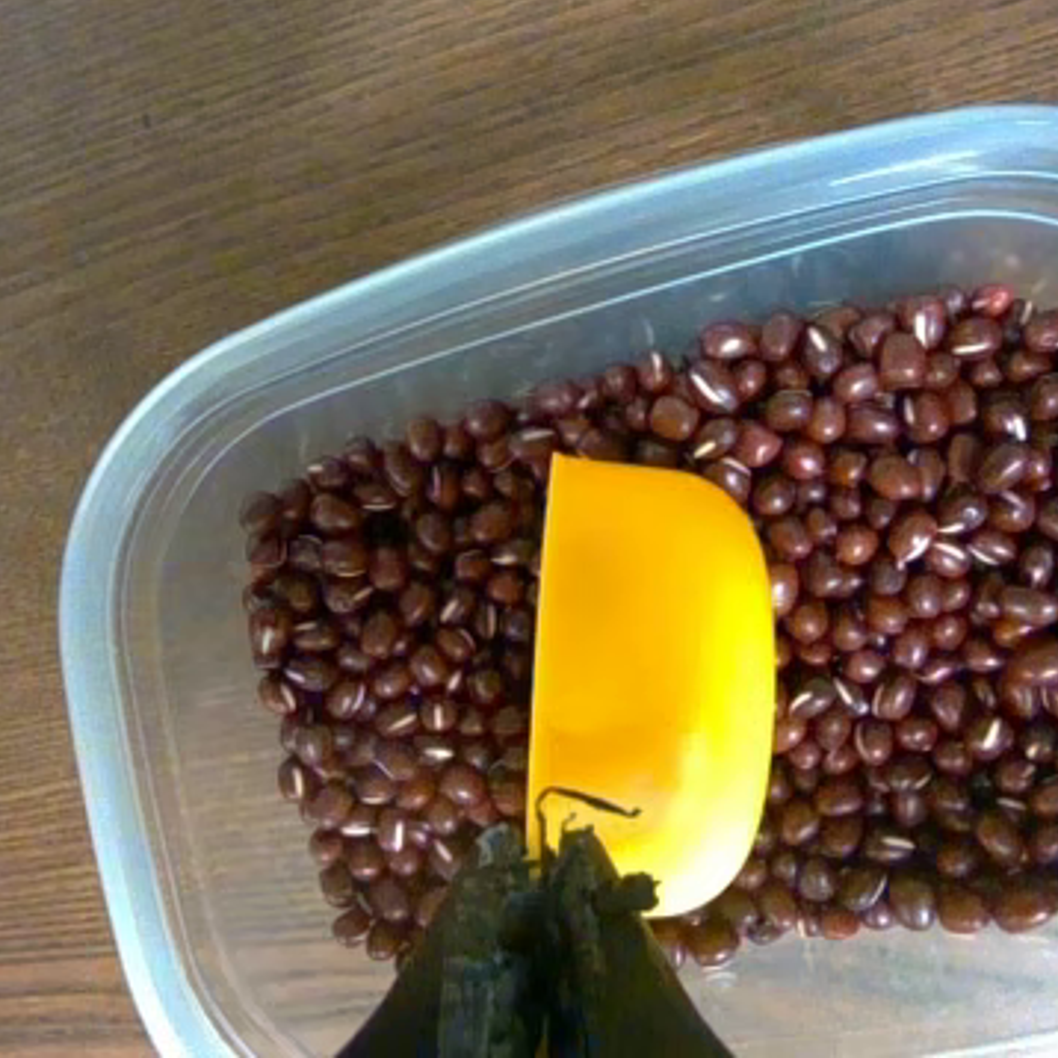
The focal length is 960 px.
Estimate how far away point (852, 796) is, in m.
0.143
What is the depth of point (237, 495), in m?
0.142
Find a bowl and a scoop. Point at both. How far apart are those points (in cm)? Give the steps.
Bowl: at (967, 226), depth ≈ 11.8 cm
Scoop: at (654, 648), depth ≈ 12.4 cm
Gap in the image plane ≈ 6.5 cm
Depth gap = 12.4 − 11.8 = 0.6 cm
Total distance = √(gap in the image plane² + depth gap²) = √(6.5² + 0.6²) = 6.5 cm
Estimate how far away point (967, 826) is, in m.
0.140
